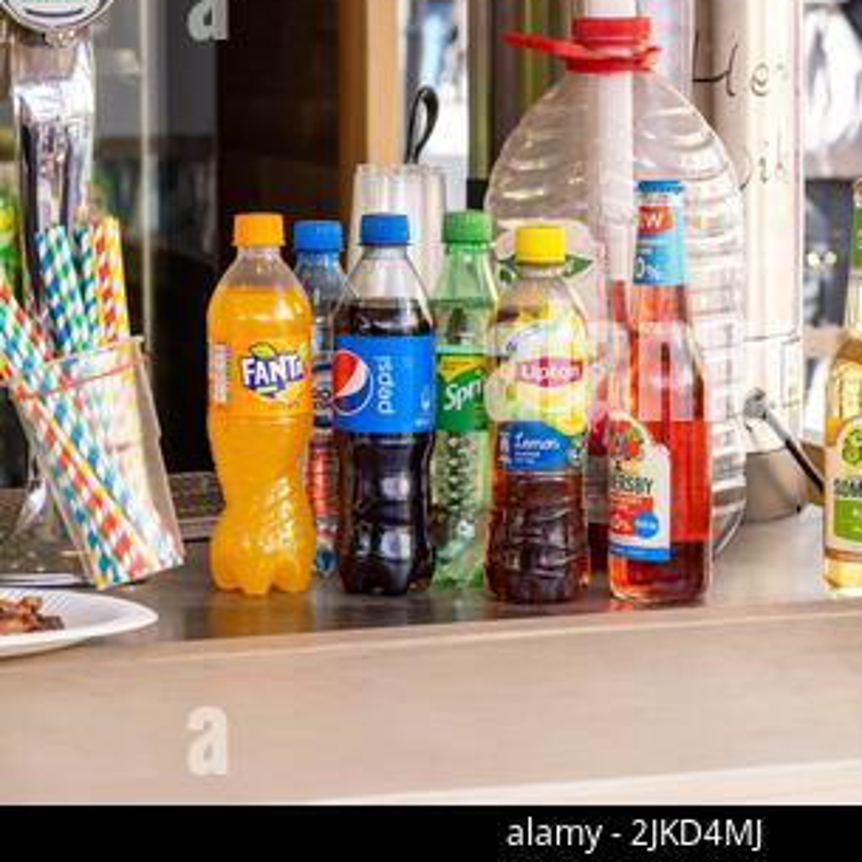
> Please work out how wide the fanta bottle at <261, 416> is.
0.2 feet
> Can you estimate how long the green bottle at <464, 399> is?
0.7 feet
> Okay, and how long is the pepsi bottle at <385, 416>?
0.7 feet
> Any idea how wide the pepsi bottle at <385, 416> is?
0.2 feet
> The fanta bottle at <261, 416> — real length?
0.7 feet
